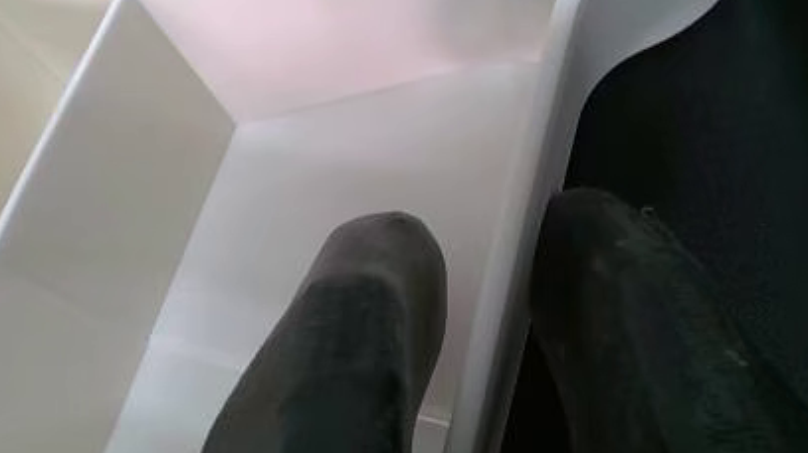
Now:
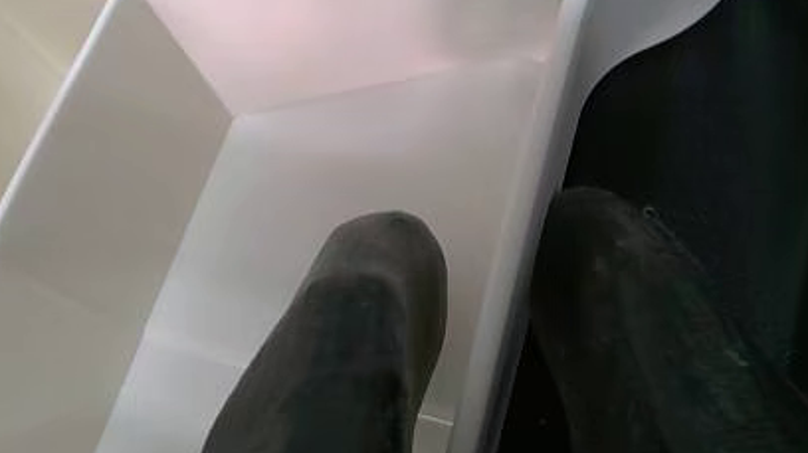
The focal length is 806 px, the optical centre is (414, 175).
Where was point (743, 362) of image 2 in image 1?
on the gripper
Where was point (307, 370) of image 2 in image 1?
on the gripper
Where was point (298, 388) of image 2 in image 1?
on the gripper
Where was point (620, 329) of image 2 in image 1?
on the gripper
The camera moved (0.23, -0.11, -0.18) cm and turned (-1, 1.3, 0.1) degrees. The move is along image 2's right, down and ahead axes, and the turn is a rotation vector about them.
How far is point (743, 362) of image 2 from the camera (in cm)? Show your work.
In image 1: it moves with the camera, so can't triangulate
Depth ≈ 6.3 cm
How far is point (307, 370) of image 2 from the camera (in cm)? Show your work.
In image 1: it moves with the camera, so can't triangulate
Depth ≈ 6.4 cm
